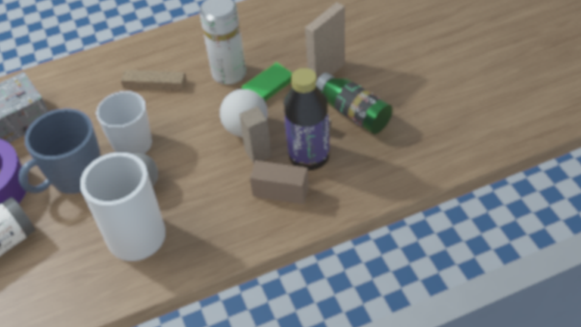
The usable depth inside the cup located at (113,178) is 11.9 centimetres.
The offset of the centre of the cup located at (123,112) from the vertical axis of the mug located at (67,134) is 8.8 centimetres.
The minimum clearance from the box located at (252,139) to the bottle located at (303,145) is 2.3 centimetres.
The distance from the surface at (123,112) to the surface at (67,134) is 8.3 centimetres.
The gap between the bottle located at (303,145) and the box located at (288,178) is 2.6 centimetres.
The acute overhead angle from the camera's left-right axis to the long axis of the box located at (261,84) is 45 deg.
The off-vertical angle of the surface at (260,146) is 1 deg.
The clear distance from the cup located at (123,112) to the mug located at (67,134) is 1.1 centimetres.
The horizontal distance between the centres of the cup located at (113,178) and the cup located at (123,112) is 16.0 centimetres.
